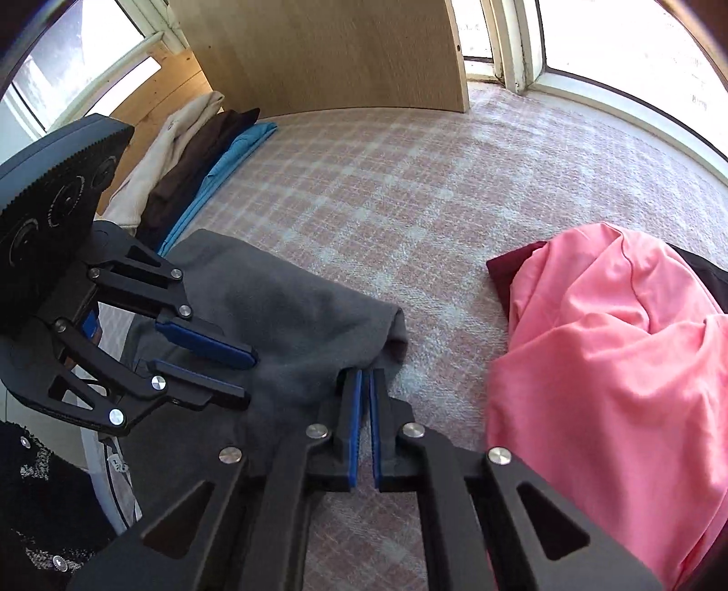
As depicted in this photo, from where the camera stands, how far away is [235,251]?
19.0 cm

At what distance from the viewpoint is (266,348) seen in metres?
0.156

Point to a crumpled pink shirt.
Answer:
(614, 346)

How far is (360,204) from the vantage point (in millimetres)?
205

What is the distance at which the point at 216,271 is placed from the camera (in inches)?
7.36

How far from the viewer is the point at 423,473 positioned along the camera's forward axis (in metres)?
0.064

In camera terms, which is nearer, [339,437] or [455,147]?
[339,437]

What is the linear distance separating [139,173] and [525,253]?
44.8cm

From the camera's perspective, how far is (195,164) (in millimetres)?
297

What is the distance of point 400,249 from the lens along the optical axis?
0.568 ft

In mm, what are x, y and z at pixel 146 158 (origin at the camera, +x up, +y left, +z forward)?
(209, 314, 271)

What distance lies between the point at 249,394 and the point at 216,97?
42.3 cm

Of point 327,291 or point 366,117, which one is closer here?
point 327,291

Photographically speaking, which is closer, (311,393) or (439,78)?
(311,393)

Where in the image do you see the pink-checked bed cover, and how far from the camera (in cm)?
[410, 182], 19.8 cm

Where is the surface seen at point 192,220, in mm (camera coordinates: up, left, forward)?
(112, 231, 314)

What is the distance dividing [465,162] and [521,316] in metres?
0.139

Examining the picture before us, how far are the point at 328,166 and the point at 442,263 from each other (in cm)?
16.2

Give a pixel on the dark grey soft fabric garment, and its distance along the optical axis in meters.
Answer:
(282, 309), 0.159 meters

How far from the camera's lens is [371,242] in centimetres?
18.3
